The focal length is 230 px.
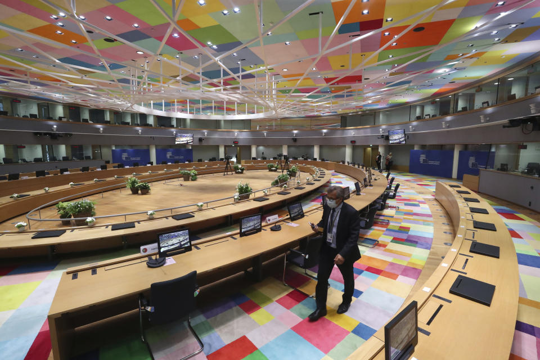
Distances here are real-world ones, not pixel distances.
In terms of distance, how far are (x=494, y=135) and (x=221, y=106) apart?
725 inches

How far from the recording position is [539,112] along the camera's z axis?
758 cm

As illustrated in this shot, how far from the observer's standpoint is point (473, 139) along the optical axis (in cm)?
1269

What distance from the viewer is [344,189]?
303cm

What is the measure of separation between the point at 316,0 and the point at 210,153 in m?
23.3

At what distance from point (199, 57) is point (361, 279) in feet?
30.3

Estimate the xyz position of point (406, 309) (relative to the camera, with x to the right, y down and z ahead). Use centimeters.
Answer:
(82, 78, 139)

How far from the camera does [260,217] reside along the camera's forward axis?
434 cm

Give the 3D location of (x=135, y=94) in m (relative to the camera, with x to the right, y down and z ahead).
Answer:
(-6.20, -3.92, 10.61)

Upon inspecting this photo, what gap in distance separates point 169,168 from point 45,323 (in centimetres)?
1623

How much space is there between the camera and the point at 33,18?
602 cm

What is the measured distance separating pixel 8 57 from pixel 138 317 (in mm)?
12455

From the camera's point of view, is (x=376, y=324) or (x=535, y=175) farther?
(x=535, y=175)

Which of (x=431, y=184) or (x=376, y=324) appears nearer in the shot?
(x=376, y=324)

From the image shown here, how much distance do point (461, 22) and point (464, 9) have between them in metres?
0.85

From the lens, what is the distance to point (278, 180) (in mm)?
11328

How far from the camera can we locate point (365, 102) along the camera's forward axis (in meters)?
14.2

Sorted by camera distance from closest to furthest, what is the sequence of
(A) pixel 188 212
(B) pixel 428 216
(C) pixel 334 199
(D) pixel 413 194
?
(C) pixel 334 199 → (A) pixel 188 212 → (B) pixel 428 216 → (D) pixel 413 194

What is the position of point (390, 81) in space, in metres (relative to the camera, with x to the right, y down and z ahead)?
(6.23, -5.09, 11.96)

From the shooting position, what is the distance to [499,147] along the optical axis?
34.9 feet

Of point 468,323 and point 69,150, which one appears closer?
point 468,323

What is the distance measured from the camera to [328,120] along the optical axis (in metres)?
25.7

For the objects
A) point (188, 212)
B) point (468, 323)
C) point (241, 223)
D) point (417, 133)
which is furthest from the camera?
point (417, 133)
